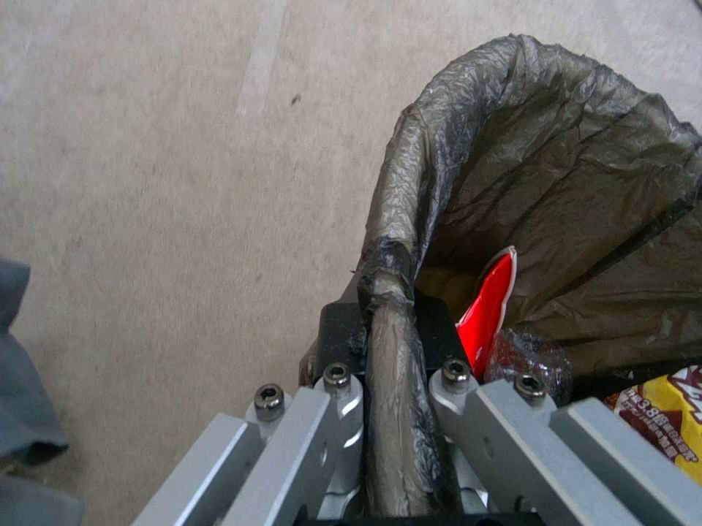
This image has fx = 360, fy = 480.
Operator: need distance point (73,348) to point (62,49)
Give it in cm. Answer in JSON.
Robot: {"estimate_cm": 45.5}
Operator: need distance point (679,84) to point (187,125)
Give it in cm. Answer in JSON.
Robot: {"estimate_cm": 91.4}
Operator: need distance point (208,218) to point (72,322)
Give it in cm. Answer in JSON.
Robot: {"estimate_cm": 20.8}
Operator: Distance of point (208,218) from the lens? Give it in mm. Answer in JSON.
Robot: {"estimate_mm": 530}
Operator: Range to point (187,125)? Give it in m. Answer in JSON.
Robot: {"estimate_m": 0.586}
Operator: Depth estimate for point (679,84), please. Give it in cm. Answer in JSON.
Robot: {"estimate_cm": 68.0}
